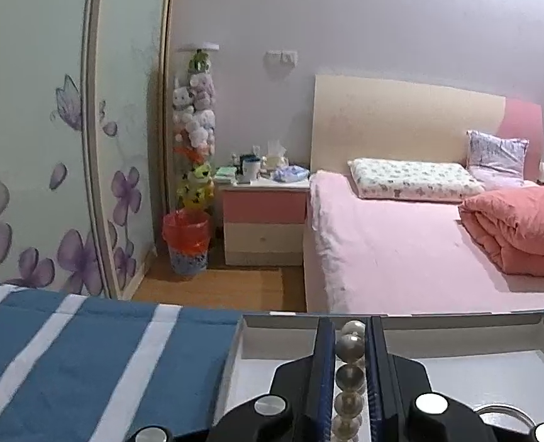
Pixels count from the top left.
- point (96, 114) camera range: 1.363 meters
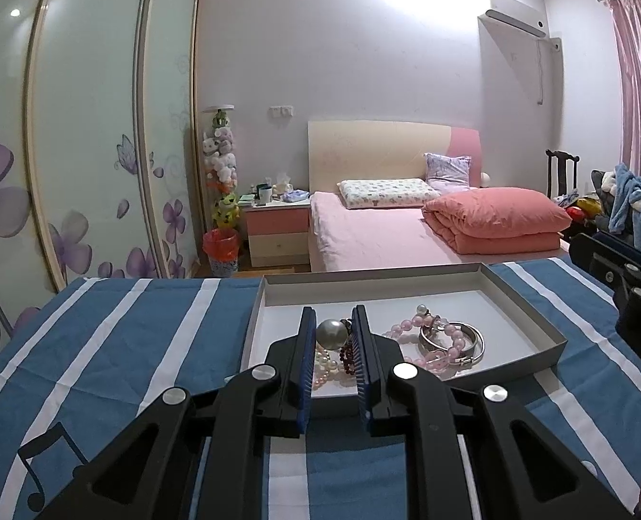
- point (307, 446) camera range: 0.196 meters
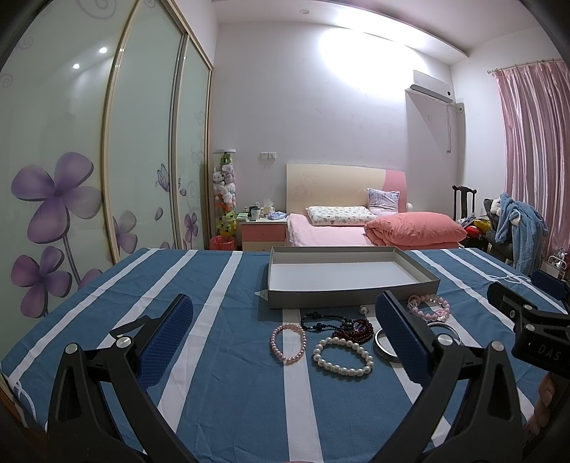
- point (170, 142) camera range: 1.379 meters
